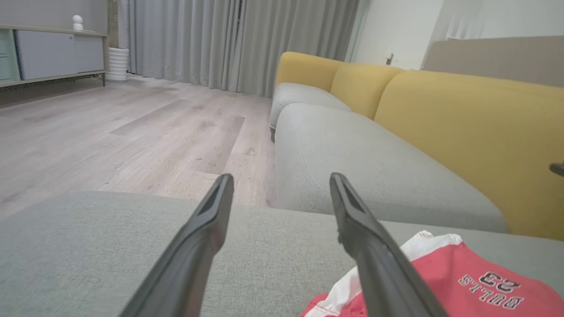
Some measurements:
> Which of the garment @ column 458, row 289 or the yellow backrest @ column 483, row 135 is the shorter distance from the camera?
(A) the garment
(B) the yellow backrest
(A) the garment
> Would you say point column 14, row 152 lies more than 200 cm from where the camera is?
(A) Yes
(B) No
(B) No
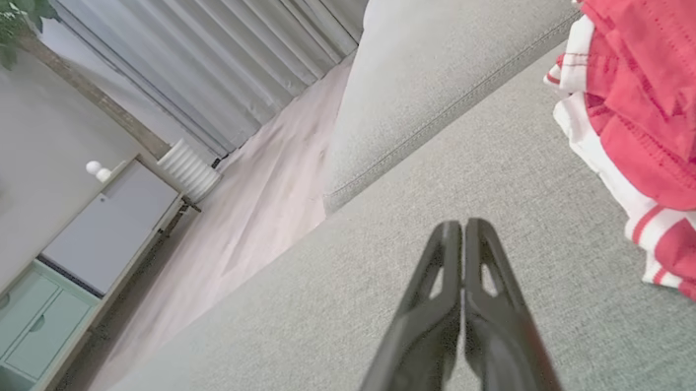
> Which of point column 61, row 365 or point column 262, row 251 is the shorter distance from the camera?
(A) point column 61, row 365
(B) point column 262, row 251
(B) point column 262, row 251
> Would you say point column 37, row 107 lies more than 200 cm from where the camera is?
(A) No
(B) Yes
(B) Yes
